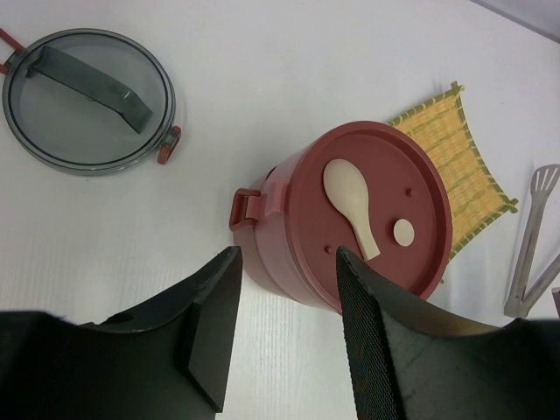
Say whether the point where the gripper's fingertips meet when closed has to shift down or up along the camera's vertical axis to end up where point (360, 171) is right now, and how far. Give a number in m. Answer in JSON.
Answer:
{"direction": "up", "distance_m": 0.048}

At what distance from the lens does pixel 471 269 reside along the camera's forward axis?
50.7cm

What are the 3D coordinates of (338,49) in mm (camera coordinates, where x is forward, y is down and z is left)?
(460, -218, -73)

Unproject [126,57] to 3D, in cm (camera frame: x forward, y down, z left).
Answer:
(33.1, -15.0, 15.4)

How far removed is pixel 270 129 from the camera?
40.5cm

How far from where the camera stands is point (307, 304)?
0.266 m

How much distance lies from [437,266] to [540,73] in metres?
0.609

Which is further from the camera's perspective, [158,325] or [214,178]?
[214,178]

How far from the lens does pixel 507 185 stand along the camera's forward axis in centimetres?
56.5

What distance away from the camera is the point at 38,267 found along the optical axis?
0.299m

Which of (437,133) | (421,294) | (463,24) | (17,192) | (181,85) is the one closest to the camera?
(421,294)

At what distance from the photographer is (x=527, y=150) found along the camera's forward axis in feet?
1.961

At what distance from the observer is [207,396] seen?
0.092 metres

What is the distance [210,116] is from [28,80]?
0.168 metres

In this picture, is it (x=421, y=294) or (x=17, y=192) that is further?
(x=17, y=192)

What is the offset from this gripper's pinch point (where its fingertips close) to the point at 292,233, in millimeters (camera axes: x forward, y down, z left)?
(69, -5, -4)

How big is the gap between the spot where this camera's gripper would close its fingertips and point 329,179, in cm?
10.2

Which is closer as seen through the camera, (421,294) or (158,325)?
(158,325)

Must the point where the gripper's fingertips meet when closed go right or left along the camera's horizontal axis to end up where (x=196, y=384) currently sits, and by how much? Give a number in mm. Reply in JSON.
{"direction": "left", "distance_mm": 22}

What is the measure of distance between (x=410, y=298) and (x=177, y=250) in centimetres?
29.5

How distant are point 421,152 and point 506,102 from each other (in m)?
0.447

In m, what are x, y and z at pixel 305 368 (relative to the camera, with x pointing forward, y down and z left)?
(0.385, 0.179, -0.024)

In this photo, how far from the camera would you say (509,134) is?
0.583 metres

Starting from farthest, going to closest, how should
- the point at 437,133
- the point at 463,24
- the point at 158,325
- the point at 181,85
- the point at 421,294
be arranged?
the point at 463,24 → the point at 437,133 → the point at 181,85 → the point at 421,294 → the point at 158,325

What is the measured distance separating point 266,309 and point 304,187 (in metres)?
0.193

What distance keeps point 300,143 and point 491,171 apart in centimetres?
34.5

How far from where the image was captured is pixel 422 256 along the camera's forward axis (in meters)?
0.268
